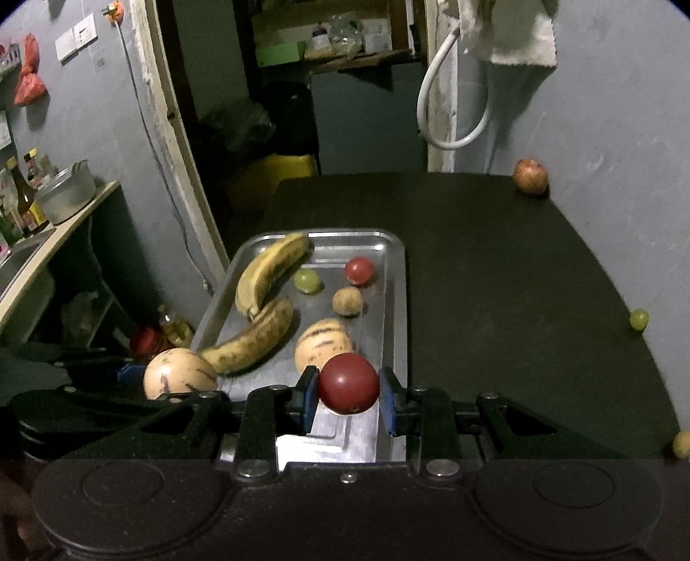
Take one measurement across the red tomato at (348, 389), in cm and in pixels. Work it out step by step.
Physical size ~ 2.9 cm
Edges: (345, 352), (351, 414)
Apparent size = sqrt((351 - 345)**2 + (414 - 352)**2) = 62 px
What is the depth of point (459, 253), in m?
0.381
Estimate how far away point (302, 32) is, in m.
1.489
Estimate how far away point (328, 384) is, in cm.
13.8
